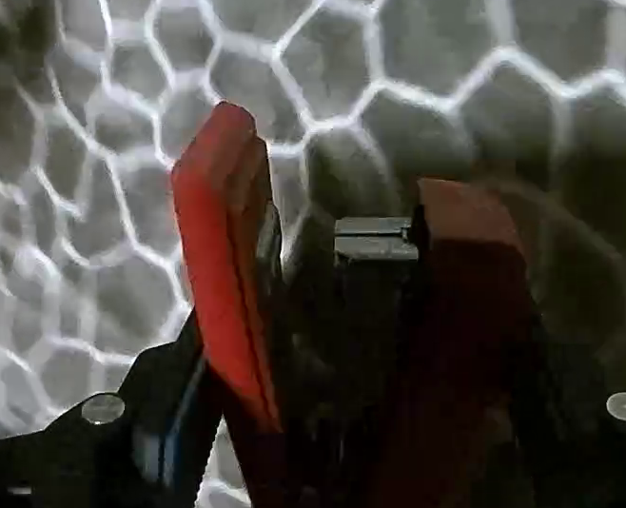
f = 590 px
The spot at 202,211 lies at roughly 8 cm from the camera.
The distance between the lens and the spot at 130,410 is 8 cm.
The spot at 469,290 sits 9 cm from the camera.
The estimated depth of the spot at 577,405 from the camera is 8 cm.
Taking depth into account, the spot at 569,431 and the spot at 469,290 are 3 cm apart.
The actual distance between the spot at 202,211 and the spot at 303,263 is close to 8 cm.
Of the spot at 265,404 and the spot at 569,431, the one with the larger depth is the spot at 265,404.
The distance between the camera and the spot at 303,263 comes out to 16 cm.
